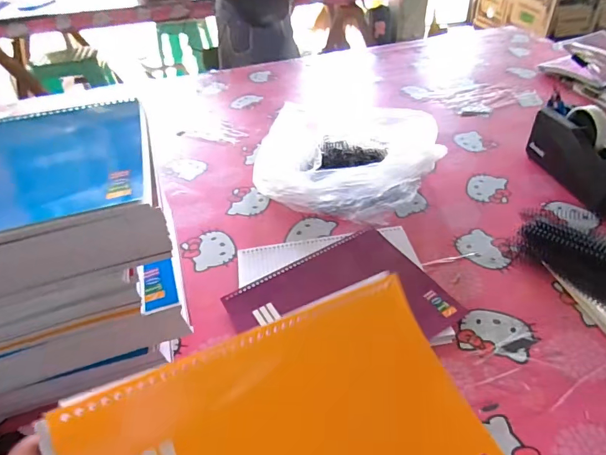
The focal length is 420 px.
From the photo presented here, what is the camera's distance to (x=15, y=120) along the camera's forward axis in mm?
441

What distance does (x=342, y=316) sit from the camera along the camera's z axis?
1.027ft

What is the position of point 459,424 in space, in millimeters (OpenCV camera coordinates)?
(112, 140, 289)

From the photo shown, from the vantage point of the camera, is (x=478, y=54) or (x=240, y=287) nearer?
(x=240, y=287)

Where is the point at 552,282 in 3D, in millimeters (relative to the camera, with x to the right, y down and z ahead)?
(334, 74, 535)

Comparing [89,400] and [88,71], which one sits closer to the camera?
[89,400]

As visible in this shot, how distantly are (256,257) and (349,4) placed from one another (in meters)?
1.847

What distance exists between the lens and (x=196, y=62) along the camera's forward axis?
2701mm

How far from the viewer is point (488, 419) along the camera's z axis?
0.414 metres

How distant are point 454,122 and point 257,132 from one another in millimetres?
424

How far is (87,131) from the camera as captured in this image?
1.567 ft

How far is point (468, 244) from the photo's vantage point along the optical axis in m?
0.603

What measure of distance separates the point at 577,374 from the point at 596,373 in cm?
2.1

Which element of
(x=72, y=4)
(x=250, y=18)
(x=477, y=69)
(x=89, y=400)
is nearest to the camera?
(x=89, y=400)

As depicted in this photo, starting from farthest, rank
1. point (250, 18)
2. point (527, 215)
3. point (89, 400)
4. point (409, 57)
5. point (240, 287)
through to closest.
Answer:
point (250, 18), point (409, 57), point (527, 215), point (240, 287), point (89, 400)

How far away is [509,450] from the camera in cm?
38.9

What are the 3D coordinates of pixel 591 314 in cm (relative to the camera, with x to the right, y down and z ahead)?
(35.8, 10.8, 49.4)

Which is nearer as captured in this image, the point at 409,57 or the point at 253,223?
the point at 253,223

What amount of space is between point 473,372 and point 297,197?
1.154ft

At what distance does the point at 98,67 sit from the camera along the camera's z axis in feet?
7.170

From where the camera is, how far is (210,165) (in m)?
0.808

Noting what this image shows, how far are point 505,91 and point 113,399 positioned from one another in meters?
1.037

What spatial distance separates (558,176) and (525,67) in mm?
539
